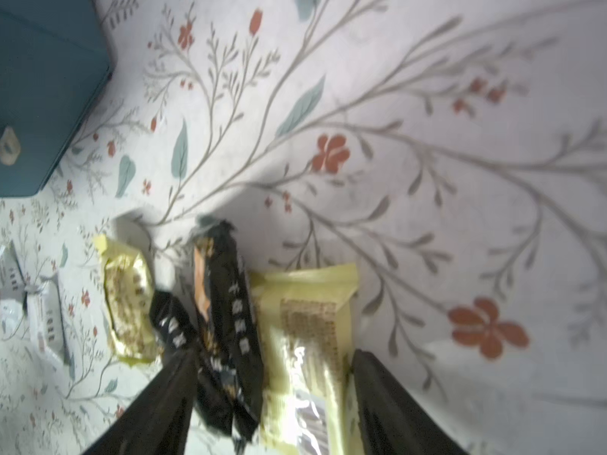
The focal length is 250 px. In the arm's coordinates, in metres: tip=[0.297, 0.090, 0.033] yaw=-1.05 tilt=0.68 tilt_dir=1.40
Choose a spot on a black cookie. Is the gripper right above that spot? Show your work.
Black cookie: pixel (231, 315)
Spot straight below the gripper: (280, 362)
Gap right in the picture ≈ -0.016 m
Gap up in the picture ≈ 0.018 m
Picture right, in the arm's axes = (cos(yaw), sin(yaw)) = (cos(-1.05), sin(-1.05)) = (0.498, -0.867)
Picture up, in the arm's axes = (-sin(yaw), cos(yaw)) = (0.867, 0.498)
Move = gap right × picture right + gap up × picture up = -0.016 × (0.498, -0.867) + 0.018 × (0.867, 0.498) = (0.008, 0.023) m
New position = tip + move = (0.297, 0.090) + (0.008, 0.023) = (0.305, 0.113) m
Distance to move = √(0.008² + 0.023²) = 0.024 m
Lined up (within 0.02 m)? 0.024 ≥ 0.02, so no
